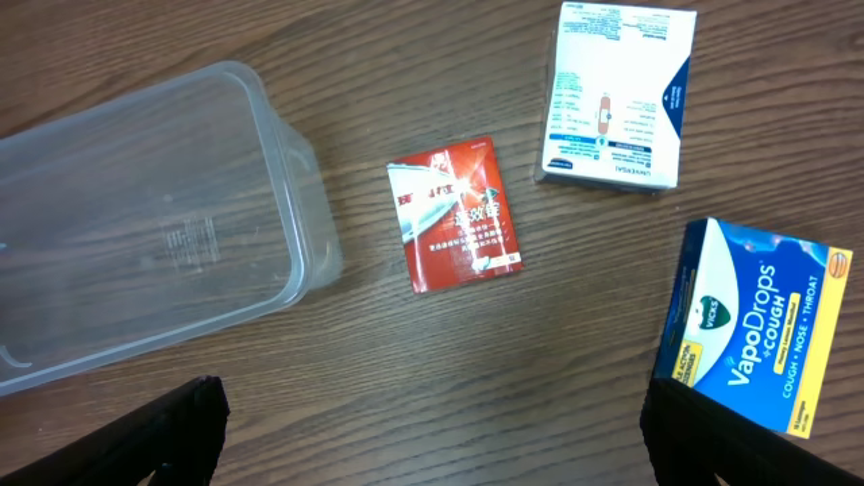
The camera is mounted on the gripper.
Width-wise, the red packet comes in at 0.067 m.
As the crow flies, the red packet at (461, 243) to the white box at (623, 46) is 0.155 m.
